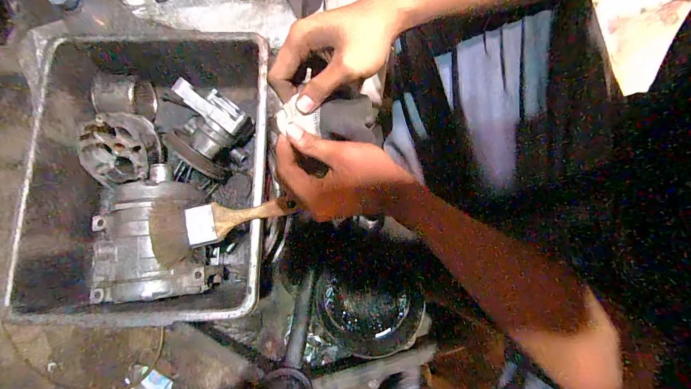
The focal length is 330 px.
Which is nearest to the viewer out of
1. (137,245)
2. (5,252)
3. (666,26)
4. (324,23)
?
(324,23)

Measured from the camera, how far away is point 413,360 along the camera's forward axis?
1.884 feet

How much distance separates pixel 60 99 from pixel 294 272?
1.536 feet

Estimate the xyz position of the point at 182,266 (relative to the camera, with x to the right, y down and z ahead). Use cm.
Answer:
(-20.1, 8.9, 40.2)

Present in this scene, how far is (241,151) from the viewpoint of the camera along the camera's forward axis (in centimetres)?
53.3

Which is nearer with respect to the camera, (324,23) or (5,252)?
(324,23)

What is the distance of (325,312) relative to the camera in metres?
0.652

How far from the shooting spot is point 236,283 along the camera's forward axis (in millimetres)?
505

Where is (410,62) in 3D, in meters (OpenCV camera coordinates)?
(0.082, -0.166, 0.411)

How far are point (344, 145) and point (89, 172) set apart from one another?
417 millimetres

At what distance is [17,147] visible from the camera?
72.7cm

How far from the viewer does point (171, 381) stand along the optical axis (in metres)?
0.603

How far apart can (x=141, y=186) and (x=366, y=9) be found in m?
0.332

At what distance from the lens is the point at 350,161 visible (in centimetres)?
30.0

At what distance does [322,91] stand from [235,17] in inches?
22.10

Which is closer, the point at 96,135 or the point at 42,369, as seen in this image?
the point at 96,135

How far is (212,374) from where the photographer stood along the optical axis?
0.590 m

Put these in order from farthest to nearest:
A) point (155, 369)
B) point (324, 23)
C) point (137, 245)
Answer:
point (155, 369)
point (137, 245)
point (324, 23)

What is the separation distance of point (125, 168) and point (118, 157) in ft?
0.060

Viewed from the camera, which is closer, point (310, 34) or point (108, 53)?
point (310, 34)

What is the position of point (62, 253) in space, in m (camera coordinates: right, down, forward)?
(-0.378, 0.079, 0.435)

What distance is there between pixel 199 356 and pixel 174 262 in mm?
307

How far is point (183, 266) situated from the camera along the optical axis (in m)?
0.403
